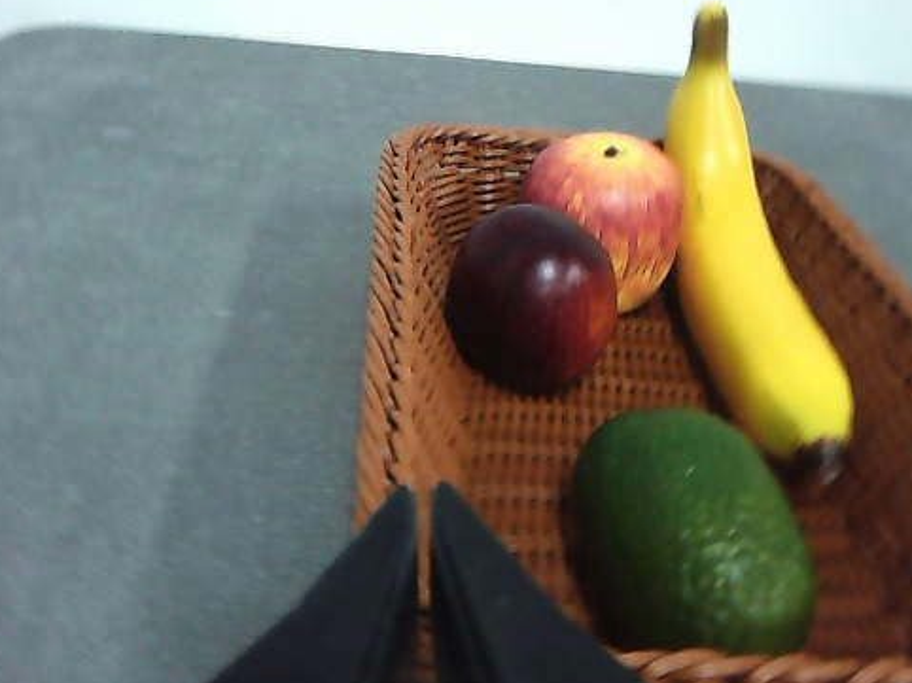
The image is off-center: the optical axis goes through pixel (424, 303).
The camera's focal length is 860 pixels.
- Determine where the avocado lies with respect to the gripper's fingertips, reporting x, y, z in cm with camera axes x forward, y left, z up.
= (8.1, -6.3, -3.0)
